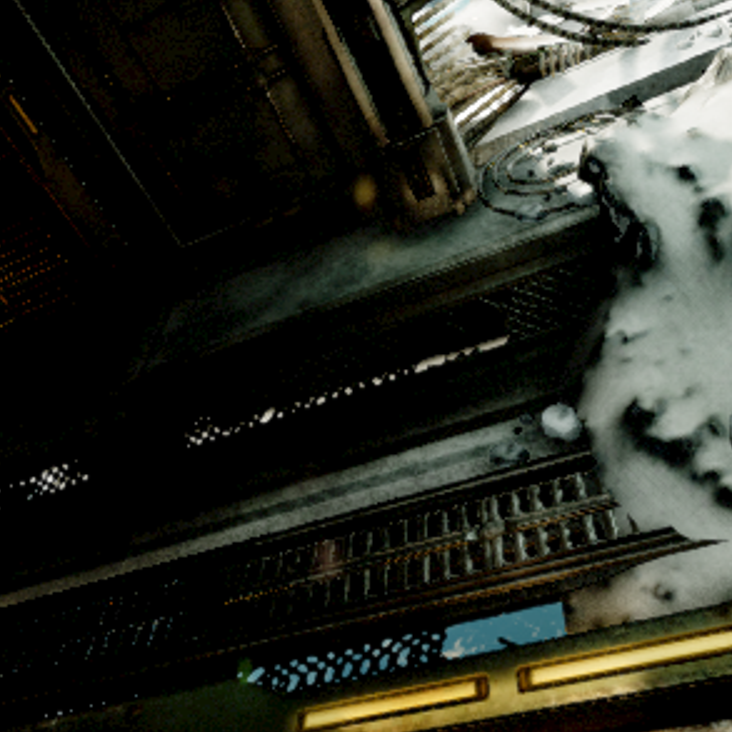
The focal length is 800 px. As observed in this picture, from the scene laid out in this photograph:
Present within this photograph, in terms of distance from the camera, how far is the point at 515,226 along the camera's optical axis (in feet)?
12.0

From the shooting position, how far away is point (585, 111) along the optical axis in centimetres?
427

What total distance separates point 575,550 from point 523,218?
160 centimetres

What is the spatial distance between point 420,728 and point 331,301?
2050 millimetres

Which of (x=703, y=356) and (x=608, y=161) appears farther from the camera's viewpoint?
(x=608, y=161)

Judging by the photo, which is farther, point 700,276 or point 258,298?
point 258,298

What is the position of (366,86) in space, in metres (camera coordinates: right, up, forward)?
(0.00, 1.40, 3.96)

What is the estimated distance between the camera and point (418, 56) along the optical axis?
4183mm

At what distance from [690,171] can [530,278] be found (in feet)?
2.51

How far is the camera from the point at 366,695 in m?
2.62

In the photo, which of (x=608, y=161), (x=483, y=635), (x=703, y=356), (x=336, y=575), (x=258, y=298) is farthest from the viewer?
(x=483, y=635)

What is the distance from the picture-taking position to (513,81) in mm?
5017

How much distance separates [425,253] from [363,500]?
4.05 ft

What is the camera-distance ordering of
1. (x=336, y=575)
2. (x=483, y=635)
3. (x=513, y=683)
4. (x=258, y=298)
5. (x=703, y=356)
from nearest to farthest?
(x=513, y=683) < (x=703, y=356) < (x=336, y=575) < (x=258, y=298) < (x=483, y=635)

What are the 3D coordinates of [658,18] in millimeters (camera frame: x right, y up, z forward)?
(1747, 2083, 4774)

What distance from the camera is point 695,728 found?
7.10 feet

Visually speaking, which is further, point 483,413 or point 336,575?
point 483,413

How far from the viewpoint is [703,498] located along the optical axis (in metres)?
2.61

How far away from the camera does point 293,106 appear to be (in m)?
4.18

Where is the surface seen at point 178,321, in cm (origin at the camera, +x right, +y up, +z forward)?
(-106, 26, 451)

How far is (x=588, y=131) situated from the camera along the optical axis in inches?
159

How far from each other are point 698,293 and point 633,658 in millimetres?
1398

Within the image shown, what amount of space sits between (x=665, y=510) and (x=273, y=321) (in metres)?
2.09
